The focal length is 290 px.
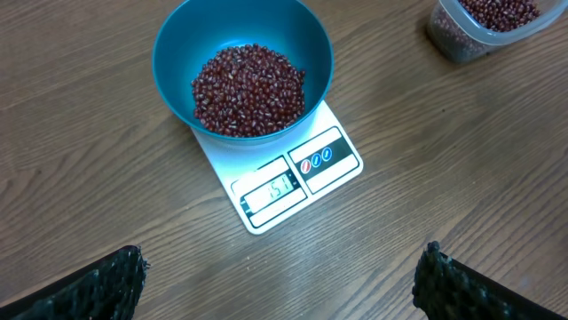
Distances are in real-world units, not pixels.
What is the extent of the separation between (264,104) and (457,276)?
9.89 inches

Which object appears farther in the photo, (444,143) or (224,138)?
(444,143)

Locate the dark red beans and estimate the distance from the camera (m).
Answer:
[248,89], 0.308 m

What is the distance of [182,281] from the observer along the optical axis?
0.301 meters

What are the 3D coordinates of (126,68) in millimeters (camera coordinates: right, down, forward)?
(-205, -119, 370)

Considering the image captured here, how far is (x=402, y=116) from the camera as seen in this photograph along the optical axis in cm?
37.3

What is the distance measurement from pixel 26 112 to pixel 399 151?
45.8 centimetres

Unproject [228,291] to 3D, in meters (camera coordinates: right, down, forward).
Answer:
(-0.059, 0.136, 0.301)

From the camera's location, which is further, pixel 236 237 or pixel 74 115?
pixel 74 115

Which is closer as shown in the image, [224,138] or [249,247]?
[224,138]

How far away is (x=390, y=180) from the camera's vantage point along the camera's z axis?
13.66 inches

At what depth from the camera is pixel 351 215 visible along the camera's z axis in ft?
1.090

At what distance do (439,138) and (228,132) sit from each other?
26.6 cm

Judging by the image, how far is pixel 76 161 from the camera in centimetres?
33.1

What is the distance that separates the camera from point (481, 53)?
0.367 metres

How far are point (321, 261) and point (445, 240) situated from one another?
14.7cm

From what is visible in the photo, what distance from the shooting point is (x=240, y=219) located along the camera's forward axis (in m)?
0.323

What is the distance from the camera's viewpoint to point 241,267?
0.309 metres

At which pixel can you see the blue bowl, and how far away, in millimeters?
[177,44], 292 millimeters

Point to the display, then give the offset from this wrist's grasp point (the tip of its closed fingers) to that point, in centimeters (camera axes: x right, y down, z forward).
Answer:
(270, 188), offset (-1.6, -0.3, 22.3)

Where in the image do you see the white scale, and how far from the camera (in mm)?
(342, 164), 332 mm
